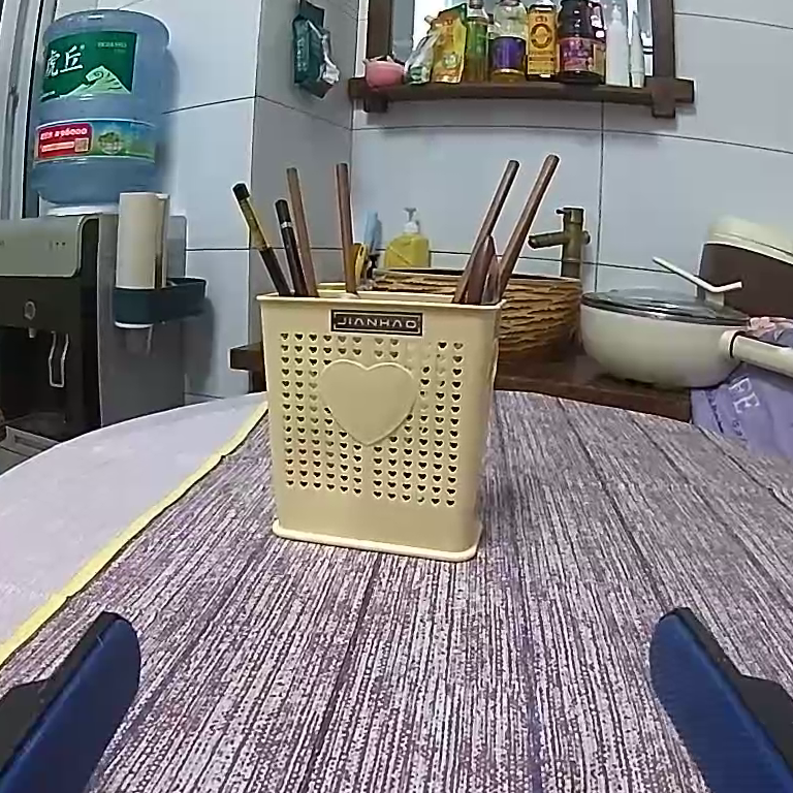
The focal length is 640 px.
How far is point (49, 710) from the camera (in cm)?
7.3
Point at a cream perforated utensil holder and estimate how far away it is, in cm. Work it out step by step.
Pixel: (379, 385)
Opposite edges: (268, 411), (486, 432)
Size in the image = √((486 − 268)² + (432 − 411)²) = 219 px
Physical size ≈ 13.1 cm
Depth = focal length × physical size / size in the image = 640 × 13.1 / 219 = 38.3 cm
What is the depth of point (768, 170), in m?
1.077
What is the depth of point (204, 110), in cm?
109.5
